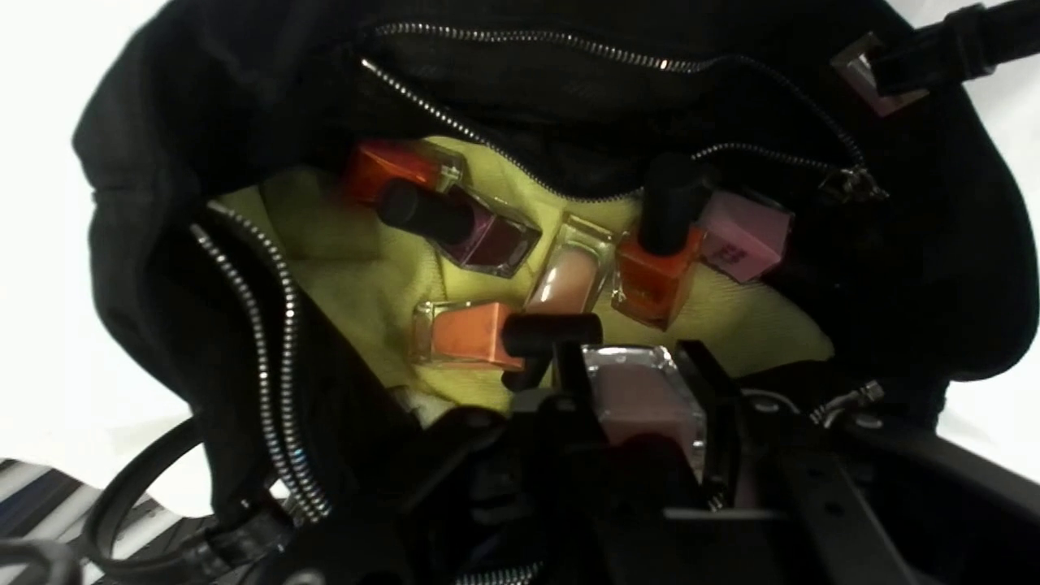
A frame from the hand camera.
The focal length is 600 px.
Sliding the maroon bottle @ (x=485, y=236) straight sideways in the image until it meets the pink bottle @ (x=745, y=226), which direction would it travel: left or right?
=> right
Turning the picture a quarter turn clockwise, is the maroon bottle @ (x=485, y=236) then below or above the pink bottle @ (x=745, y=226)?
=> above
